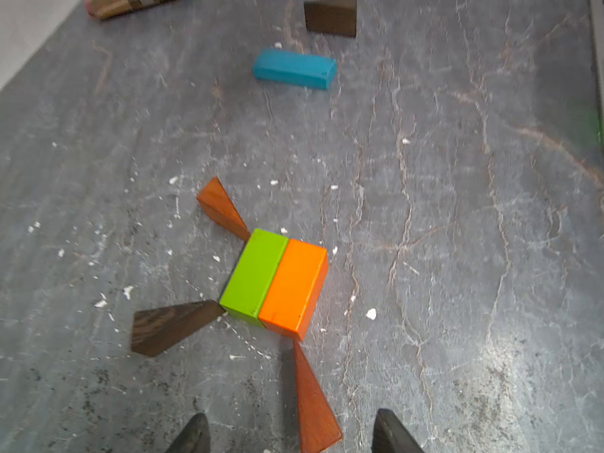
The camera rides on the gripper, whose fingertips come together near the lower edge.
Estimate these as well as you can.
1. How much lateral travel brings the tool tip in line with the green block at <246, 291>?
0.031 m to the left
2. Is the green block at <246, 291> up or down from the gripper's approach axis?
down
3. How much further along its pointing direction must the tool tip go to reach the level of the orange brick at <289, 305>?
0.109 m
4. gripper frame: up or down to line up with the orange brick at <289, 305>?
down
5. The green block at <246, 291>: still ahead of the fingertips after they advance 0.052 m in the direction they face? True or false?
true
